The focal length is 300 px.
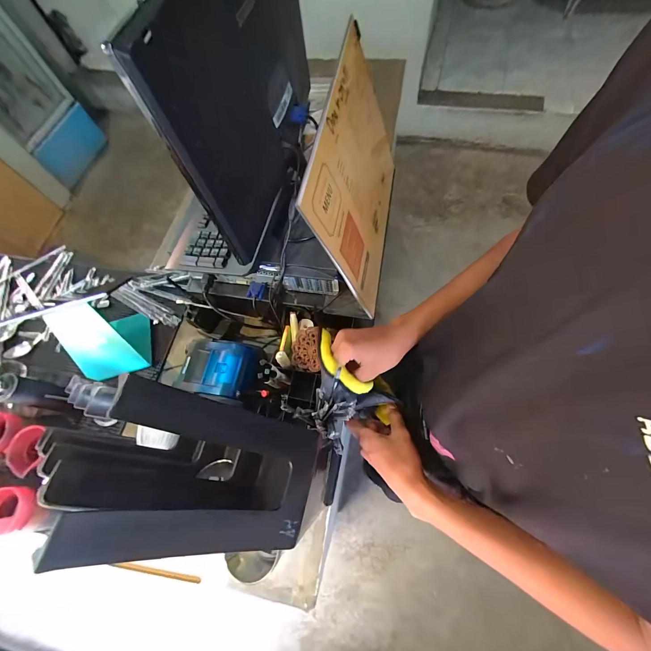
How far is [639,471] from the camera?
15.5cm

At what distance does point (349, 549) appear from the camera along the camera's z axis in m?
1.27

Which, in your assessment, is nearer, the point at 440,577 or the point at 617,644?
the point at 617,644

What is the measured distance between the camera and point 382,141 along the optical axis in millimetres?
1452

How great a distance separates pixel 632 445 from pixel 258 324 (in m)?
0.63

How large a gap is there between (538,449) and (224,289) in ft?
2.02

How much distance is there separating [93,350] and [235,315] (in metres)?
0.31

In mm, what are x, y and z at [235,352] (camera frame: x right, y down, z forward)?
(-180, 55, 601)

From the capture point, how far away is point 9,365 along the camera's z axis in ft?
2.25

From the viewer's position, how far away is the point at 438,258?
2.04 meters

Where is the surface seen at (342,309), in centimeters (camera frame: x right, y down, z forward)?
(3.4, -3.3, 60.4)

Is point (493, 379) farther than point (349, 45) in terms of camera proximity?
No

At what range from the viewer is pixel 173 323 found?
2.456ft

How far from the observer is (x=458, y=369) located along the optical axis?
1.037 feet

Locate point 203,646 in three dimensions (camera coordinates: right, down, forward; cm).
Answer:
(-50.6, 133.3, 124.5)

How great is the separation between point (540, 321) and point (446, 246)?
1990mm

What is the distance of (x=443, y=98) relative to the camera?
2.01 meters

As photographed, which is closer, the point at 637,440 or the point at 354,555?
the point at 637,440

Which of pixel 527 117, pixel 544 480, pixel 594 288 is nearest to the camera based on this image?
pixel 594 288

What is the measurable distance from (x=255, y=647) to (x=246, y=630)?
7.4cm

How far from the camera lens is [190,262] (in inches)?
21.07

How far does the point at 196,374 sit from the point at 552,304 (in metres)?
0.60

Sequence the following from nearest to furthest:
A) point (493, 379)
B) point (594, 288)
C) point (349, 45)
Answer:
point (594, 288) → point (493, 379) → point (349, 45)
